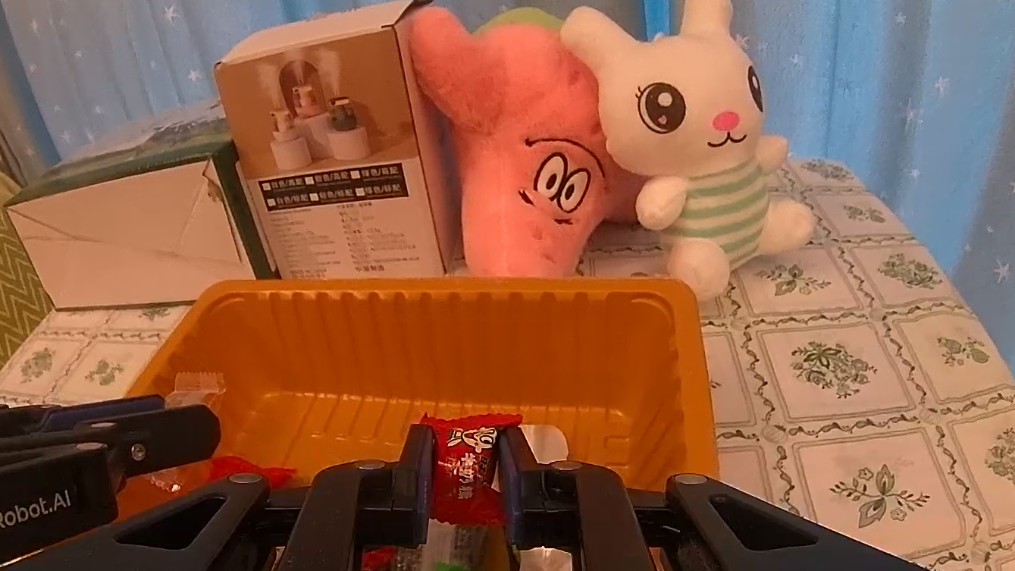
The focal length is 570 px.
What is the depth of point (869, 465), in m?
0.222
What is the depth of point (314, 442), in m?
0.301
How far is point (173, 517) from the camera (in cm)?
7.5
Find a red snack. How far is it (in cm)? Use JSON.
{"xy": [464, 497], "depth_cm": 12.9}
